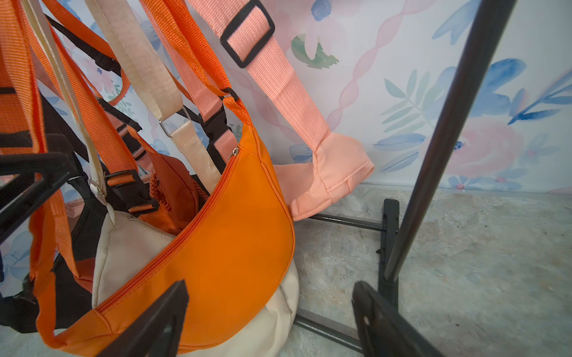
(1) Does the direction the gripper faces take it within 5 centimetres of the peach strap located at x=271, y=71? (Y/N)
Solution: N
